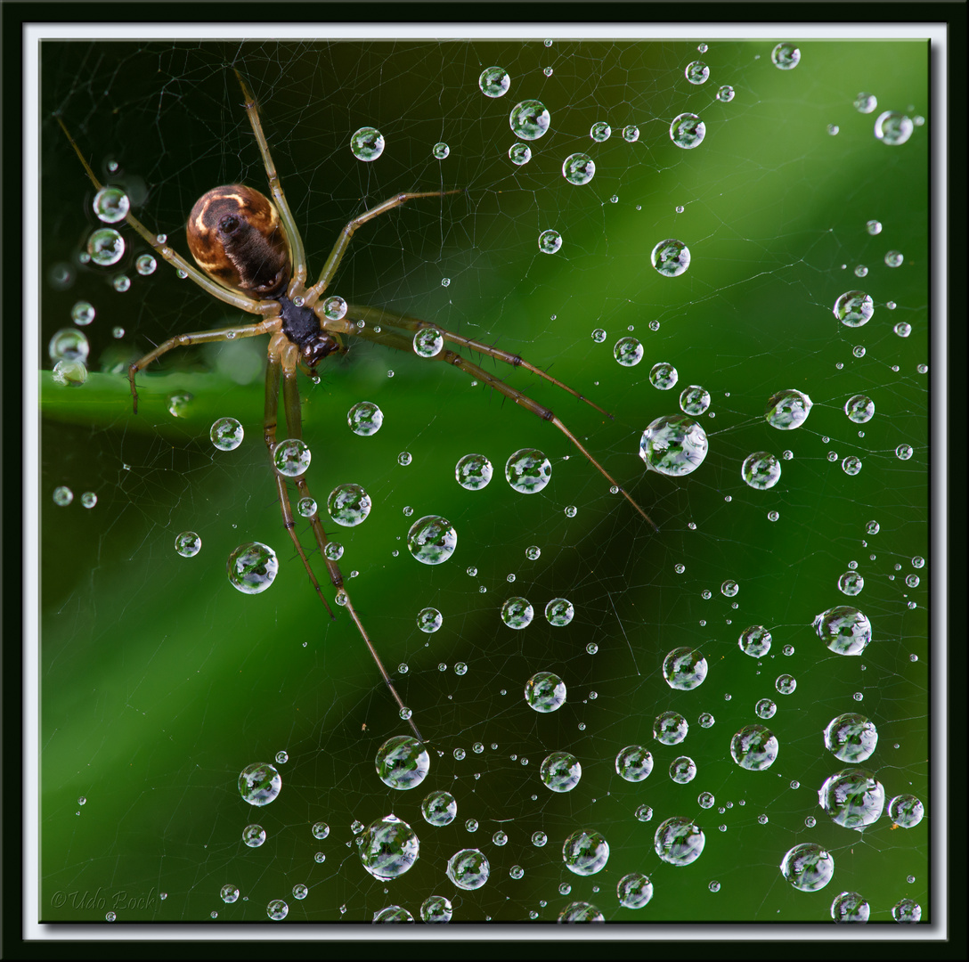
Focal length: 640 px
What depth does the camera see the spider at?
0.7 in.

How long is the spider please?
0.7 in.

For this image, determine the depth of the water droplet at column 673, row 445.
0.6 in.

